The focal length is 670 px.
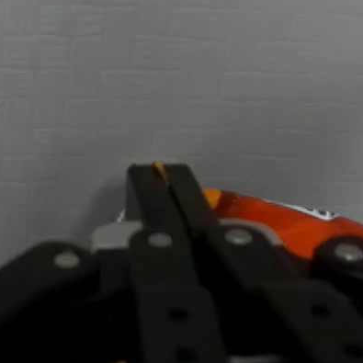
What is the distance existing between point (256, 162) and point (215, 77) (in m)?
0.03

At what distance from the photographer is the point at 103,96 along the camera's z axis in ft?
0.58

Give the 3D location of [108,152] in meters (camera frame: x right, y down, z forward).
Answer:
(-0.020, -0.008, 0.183)

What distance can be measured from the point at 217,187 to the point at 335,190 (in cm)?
3.6

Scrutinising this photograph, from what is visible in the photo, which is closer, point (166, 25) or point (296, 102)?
point (166, 25)

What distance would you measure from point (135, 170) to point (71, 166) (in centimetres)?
2.6

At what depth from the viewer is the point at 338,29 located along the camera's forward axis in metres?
0.19

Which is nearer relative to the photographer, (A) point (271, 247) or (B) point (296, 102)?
(A) point (271, 247)

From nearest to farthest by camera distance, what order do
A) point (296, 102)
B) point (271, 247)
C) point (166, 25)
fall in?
point (271, 247)
point (166, 25)
point (296, 102)

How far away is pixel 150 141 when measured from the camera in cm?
18.6

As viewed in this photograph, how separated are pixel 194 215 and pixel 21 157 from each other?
5.9 cm

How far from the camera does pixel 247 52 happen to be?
0.18 m

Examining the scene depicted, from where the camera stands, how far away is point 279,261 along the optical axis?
0.12m

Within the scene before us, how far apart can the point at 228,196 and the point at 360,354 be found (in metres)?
0.10

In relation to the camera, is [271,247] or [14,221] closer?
[271,247]

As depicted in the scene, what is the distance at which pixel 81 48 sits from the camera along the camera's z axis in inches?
6.61

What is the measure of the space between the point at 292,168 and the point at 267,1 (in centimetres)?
5.0

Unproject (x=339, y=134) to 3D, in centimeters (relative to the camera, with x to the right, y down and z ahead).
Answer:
(4.3, -1.4, 20.1)

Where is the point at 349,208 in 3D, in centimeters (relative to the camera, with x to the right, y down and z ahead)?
(4.8, 0.8, 21.4)

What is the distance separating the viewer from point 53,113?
174mm

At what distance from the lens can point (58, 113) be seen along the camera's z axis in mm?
174

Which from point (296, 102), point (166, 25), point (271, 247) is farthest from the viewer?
point (296, 102)

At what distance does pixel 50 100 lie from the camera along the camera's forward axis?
17.2 centimetres
